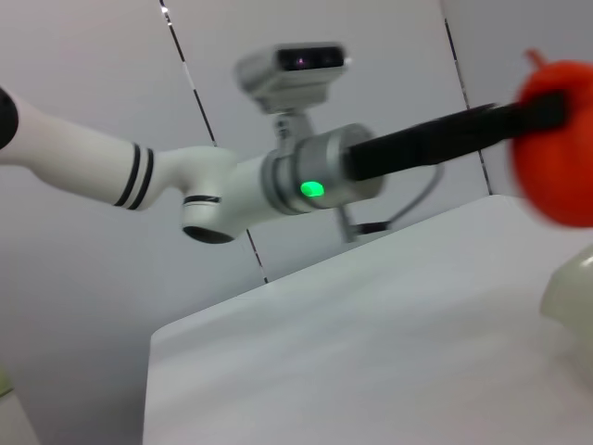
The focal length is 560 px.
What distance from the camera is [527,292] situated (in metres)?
0.584

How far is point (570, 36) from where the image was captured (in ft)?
2.206

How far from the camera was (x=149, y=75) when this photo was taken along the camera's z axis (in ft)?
2.716

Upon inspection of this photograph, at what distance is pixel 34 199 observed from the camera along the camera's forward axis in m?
0.824

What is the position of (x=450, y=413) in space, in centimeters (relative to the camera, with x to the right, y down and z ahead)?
(11.3, 14.5, 43.3)

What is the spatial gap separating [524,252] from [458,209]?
0.269m

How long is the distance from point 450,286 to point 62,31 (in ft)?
2.061

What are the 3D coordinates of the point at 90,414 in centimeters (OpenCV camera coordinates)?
(-33.8, 30.4, 90.2)

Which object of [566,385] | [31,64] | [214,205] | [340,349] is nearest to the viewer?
[566,385]

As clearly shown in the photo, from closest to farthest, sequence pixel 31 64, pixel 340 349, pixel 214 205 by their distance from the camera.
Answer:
pixel 214 205, pixel 340 349, pixel 31 64

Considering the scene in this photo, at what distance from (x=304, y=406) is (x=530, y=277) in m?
0.286

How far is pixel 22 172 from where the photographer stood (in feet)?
2.672

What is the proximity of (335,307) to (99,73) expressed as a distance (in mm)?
474

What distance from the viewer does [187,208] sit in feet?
1.724

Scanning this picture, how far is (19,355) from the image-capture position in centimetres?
86.1

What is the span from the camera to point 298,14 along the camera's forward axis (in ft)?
2.806

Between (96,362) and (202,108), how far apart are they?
430mm

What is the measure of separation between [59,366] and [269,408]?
487 millimetres

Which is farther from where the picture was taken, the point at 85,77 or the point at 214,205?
the point at 85,77

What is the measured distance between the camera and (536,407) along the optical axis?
40.4cm

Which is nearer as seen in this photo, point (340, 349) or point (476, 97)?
point (340, 349)

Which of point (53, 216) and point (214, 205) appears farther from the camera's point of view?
point (53, 216)

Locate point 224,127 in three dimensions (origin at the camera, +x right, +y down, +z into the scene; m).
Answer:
(-0.120, -0.149, 0.864)
